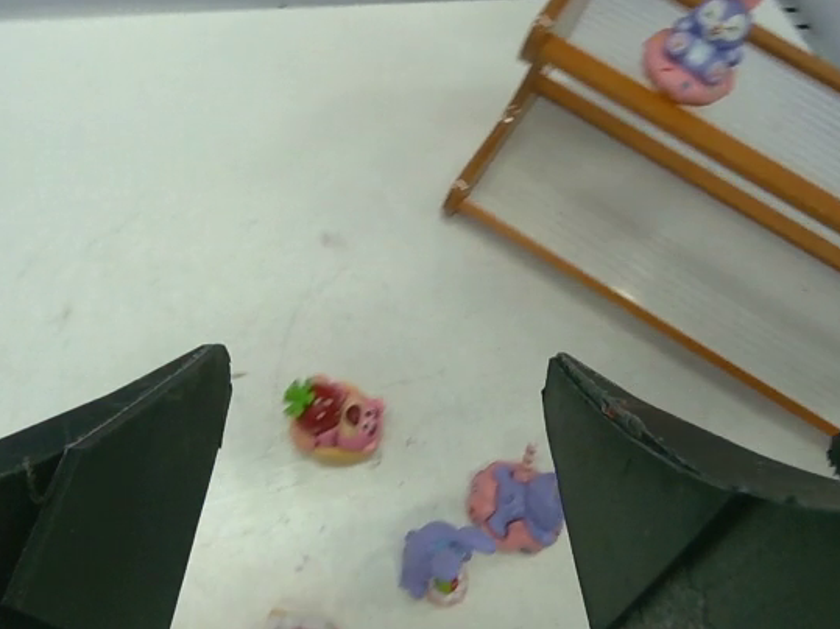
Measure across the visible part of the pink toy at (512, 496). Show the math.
True span ≈ 5.9 cm
Opposite edges: (496, 463), (539, 549)
Apparent span = sqrt((539 - 496)^2 + (549 - 463)^2) = 96 px
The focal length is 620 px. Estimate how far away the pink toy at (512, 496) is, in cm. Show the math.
Distance = focal length * true span / apparent span = 620 * 5.9 / 96 = 38.1 cm
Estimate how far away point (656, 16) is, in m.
0.44
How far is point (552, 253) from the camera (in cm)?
48.5
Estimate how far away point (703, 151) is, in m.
0.38
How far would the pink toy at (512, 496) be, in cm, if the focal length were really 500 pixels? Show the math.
Distance = focal length * true span / apparent span = 500 * 5.9 / 96 = 30.7 cm
